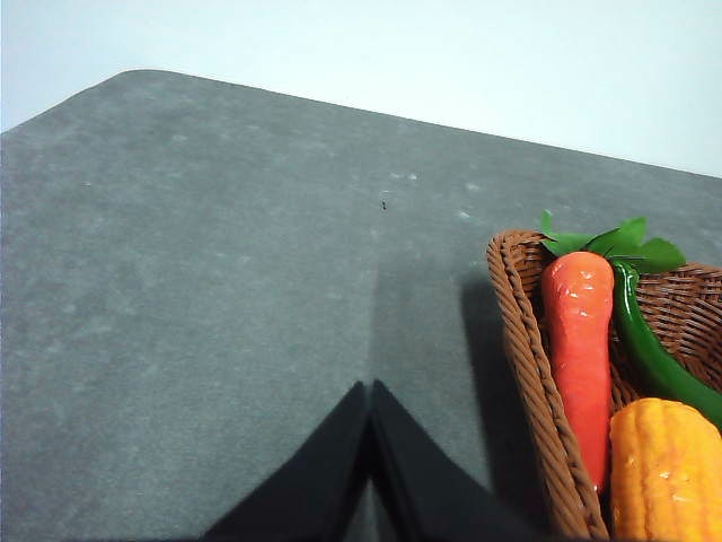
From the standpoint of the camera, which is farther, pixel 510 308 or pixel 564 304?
pixel 564 304

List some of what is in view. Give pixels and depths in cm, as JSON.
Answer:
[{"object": "orange-red carrot", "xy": [578, 340], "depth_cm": 27.5}, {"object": "yellow-orange corn cob", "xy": [666, 468], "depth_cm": 20.5}, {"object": "green vegetable", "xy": [654, 356], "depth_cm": 29.9}, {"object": "brown wicker basket", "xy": [530, 361], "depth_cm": 23.5}]

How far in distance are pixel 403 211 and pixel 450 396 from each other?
0.745ft

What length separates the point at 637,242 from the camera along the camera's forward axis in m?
0.324

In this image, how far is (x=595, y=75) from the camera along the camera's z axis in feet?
2.262

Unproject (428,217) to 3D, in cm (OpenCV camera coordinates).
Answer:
(4.9, -5.0, 48.0)

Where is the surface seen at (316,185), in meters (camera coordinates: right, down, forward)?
(-0.057, -0.081, 0.491)

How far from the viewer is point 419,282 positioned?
38.6cm

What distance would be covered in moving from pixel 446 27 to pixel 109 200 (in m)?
0.472

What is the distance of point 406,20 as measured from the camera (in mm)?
658

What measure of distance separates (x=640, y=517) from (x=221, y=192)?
0.377 m

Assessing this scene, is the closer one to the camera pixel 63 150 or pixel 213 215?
pixel 213 215

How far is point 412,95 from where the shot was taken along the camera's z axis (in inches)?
28.08

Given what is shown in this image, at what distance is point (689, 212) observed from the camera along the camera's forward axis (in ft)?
2.031

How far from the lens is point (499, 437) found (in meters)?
0.277

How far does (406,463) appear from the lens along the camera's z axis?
0.086 metres

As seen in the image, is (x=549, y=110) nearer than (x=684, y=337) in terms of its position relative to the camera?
No

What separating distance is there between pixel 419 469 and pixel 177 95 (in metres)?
0.653
